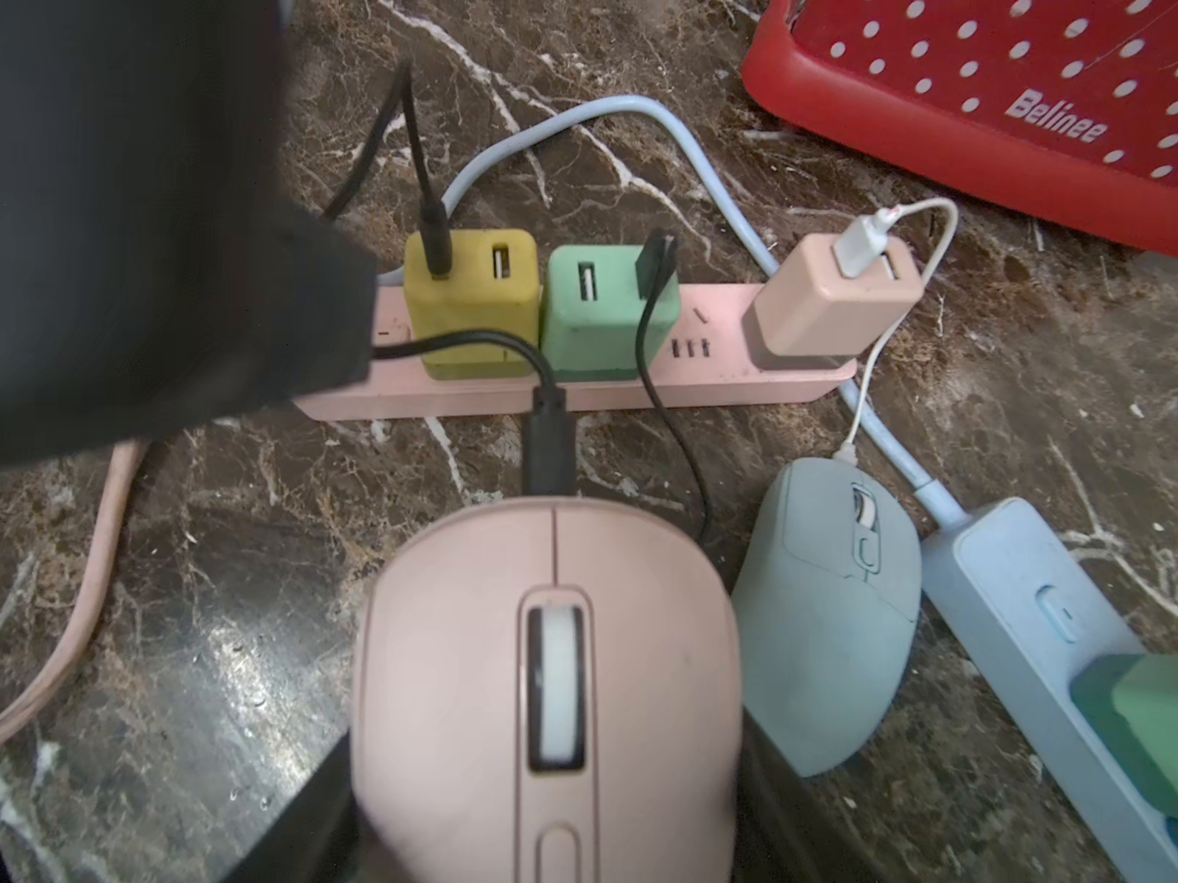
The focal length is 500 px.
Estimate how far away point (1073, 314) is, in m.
0.265
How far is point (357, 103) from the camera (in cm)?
26.2
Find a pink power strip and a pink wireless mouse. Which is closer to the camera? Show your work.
Pink power strip: at (702, 369), depth ~ 19.8 cm
Pink wireless mouse: at (545, 678), depth ~ 6.6 cm
Comparison: 6.6 < 19.8
Closer to the camera: pink wireless mouse
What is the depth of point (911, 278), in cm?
16.5
